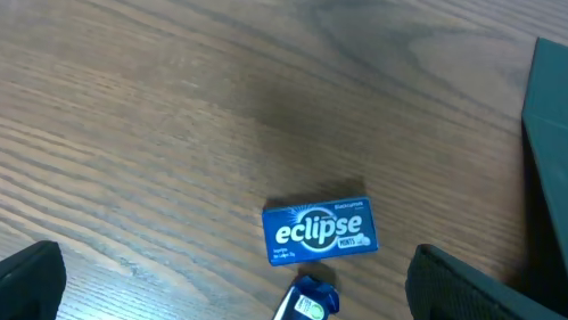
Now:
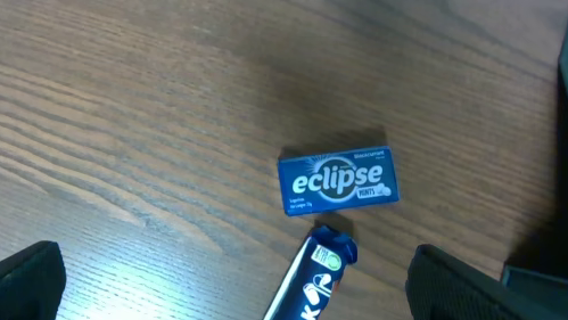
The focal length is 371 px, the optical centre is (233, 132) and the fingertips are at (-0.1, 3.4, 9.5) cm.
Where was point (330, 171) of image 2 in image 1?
[312, 221]
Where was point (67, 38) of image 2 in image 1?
[62, 90]
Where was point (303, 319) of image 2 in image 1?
out of view
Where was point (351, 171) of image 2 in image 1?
[331, 221]
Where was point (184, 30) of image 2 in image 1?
[174, 84]
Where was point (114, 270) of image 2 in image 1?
out of view
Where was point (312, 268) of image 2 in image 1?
[296, 318]
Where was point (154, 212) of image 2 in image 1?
[141, 261]
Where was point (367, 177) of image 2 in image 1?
[347, 227]
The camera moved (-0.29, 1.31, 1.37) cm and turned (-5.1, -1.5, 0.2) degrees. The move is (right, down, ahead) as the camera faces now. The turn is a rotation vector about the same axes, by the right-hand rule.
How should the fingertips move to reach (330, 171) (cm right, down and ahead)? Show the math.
Match in image 1: (312, 221)
Lens distortion: small
With the camera's turn undone = (312, 221) rotated by (5.1, 1.5, -0.2) degrees = (321, 187)
Parallax in y = 187 - 171 = 16 px
Pixels from centre = 187 - 132 = 55 px
Depth = (focal length × move down - pixels from centre × move ahead) / parallax = (371 × 1.31 - 55 × 1.37) / 16 = (486.01 - 75.35) / 16 = 410.66 / 16 = 25.7 cm
Right of the camera = (x - centre x) × depth / focal length = (330 - 233) × 25.7 / 371 = 6.7 cm
Down from the camera = (y - centre y) × depth / focal length = (171 - 132) × 25.7 / 371 = 2.7 cm
Offset = (right, down, depth) - fingertips = (6.7, 2.7, 25.7) - (-0.1, 3.4, 9.5) = (6.8, -0.7, 16.2) cm
If I closed now, would that point be between the fingertips? no
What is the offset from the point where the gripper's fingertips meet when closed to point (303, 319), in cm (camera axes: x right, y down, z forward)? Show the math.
Match in image 1: out of view, so can't triangulate
Depth ≈ 22.8 cm
Right of the camera = (x - centre x) × depth / focal length = (303 - 233) × 22.8 / 371 = 4.3 cm
Down from the camera = (y - centre y) × depth / focal length = (319 - 132) × 22.8 / 371 = 11.5 cm
Offset = (right, down, depth) - fingertips = (4.3, 11.5, 22.8) - (-0.1, 3.4, 9.5) = (4.4, 8.1, 13.3) cm
If I closed now, would that point be between the fingertips? no
